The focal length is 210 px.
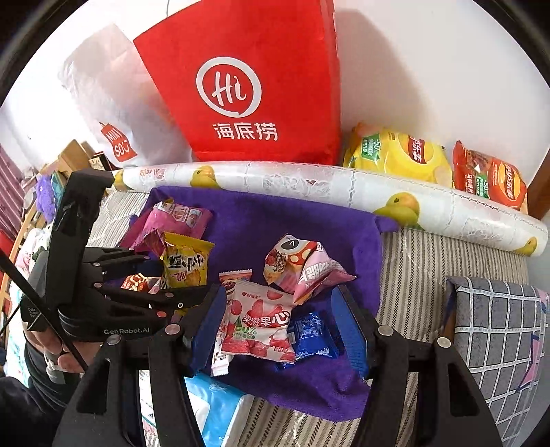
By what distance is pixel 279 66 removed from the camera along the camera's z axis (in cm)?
15.7

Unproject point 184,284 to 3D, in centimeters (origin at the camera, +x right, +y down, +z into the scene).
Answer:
(-8.8, 4.7, 18.1)

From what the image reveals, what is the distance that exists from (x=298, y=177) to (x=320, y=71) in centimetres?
11.8

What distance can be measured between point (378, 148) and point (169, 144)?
1.081 ft

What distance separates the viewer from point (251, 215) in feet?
0.887

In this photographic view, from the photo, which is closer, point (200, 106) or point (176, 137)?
point (200, 106)

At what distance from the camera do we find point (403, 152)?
0.783 ft

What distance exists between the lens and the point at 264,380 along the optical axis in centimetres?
16.0

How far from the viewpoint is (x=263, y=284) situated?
0.231 meters

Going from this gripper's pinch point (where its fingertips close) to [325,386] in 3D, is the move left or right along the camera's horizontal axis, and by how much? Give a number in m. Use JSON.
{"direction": "right", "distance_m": 0.038}

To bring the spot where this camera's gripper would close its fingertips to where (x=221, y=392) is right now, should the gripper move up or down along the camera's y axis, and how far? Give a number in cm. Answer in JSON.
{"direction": "down", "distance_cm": 9.0}

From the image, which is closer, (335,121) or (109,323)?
(109,323)

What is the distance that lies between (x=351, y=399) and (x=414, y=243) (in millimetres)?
195

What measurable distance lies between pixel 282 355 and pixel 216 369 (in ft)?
0.193

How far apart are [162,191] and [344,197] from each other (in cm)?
27.4

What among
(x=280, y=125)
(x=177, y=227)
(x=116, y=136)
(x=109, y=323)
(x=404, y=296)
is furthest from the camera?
(x=116, y=136)

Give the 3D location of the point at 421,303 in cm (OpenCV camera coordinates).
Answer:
(16.2, 7.9, 19.2)

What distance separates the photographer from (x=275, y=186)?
0.240 metres

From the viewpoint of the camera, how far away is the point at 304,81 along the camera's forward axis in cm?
16.7

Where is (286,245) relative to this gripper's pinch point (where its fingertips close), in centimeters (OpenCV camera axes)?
(0.6, -2.5, 6.7)

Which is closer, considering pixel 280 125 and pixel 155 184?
pixel 280 125

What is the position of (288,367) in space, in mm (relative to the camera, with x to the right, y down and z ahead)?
(8, 123, 169)

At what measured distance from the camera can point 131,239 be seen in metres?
0.235

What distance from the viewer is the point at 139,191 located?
0.346m

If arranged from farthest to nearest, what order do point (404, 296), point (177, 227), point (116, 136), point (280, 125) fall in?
point (116, 136)
point (177, 227)
point (280, 125)
point (404, 296)

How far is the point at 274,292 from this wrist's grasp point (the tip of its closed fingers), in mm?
68

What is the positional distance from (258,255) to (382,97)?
29.6 cm
